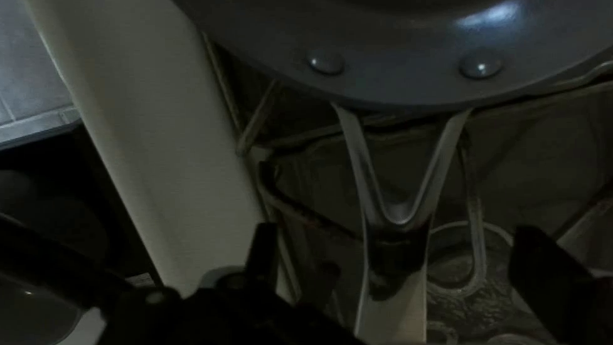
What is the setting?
It is a dimly lit kitchen stovetop with metal grates.

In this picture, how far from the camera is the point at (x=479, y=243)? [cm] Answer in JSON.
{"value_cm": 23.2}

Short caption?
Dark pan on a stove

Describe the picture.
A dim close-up view looks down at a dark pan with two rivets and a forked metal handle, resting on a stove's metal grates, with black gripper parts along the bottom edge.

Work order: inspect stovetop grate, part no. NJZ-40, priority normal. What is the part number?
NJZ-40

